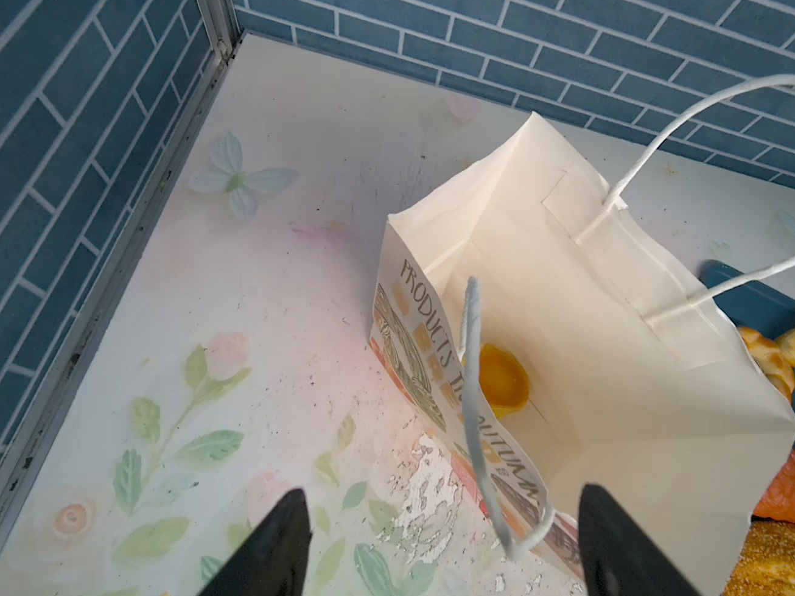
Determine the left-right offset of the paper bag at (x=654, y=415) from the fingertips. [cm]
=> Right: 14.4 cm.
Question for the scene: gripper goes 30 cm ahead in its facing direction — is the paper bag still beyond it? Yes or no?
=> No.
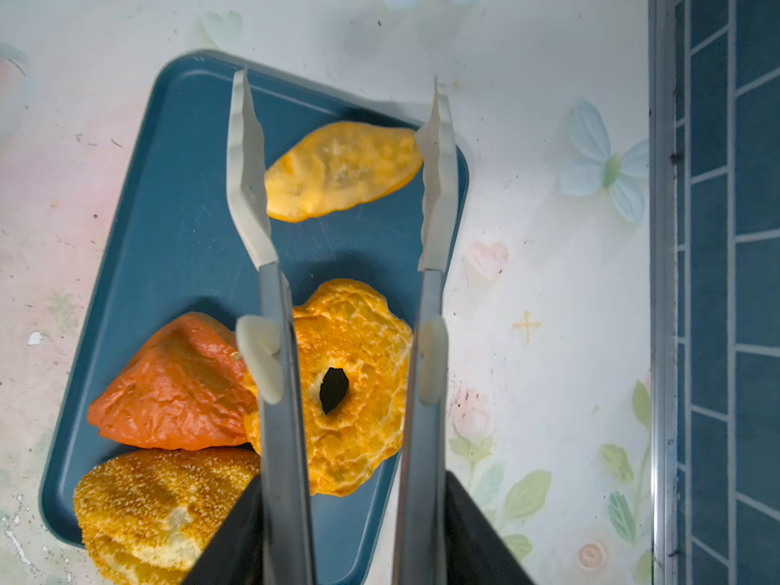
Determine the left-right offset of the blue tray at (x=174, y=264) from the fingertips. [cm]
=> Left: 14.0 cm.
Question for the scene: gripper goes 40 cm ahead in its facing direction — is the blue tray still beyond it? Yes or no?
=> No.
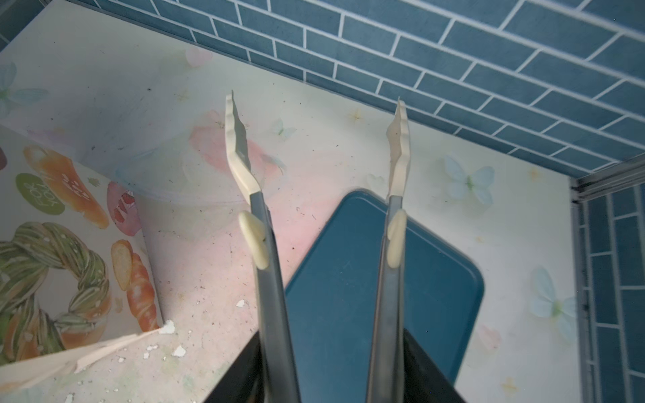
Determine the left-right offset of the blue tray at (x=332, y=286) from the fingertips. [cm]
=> Right: 1.0 cm.
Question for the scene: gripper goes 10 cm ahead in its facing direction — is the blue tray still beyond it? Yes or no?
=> Yes.
